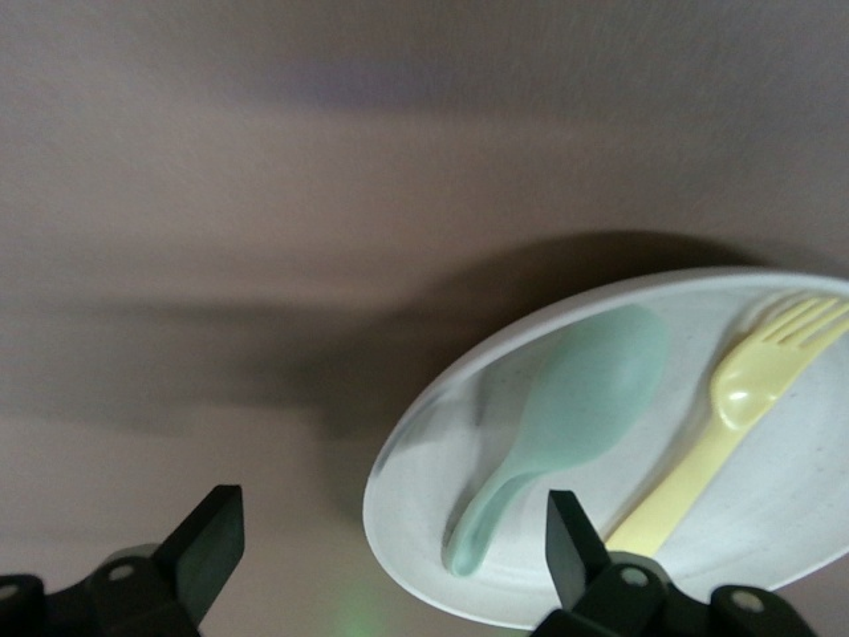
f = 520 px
Query: from the fingertips, is the plate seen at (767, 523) under 0.09 m away
Result: no
Query: What is the distance that the fingertips are from the fork?
Result: 0.124 m
Query: Fingertips: closer than 0.2 m to the spoon seen at (597, 381)?
Result: yes
